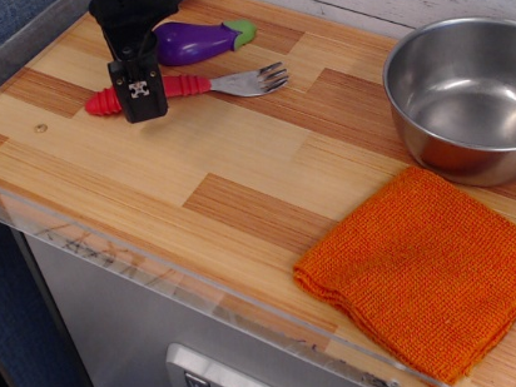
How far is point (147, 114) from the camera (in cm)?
48.5
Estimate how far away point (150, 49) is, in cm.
52.4
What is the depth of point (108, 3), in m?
0.440
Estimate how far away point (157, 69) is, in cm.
45.1
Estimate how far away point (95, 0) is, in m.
0.437
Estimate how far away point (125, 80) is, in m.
0.449
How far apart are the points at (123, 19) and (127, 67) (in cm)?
3.5
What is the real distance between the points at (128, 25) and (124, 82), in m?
0.033
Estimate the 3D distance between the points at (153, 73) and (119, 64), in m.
0.020
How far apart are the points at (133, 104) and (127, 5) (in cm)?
6.4
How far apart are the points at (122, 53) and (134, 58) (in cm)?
0.9
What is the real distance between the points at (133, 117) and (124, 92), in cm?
2.6
